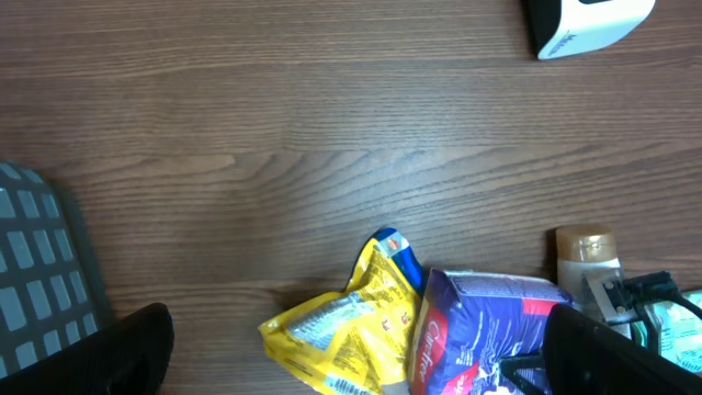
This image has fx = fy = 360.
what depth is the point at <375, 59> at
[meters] 0.358
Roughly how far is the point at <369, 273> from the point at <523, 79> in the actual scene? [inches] 10.0
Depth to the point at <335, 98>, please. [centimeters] 35.5
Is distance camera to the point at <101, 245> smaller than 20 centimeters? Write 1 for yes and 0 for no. 0
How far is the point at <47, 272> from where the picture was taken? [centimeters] 26.9
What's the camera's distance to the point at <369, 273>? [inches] 13.1
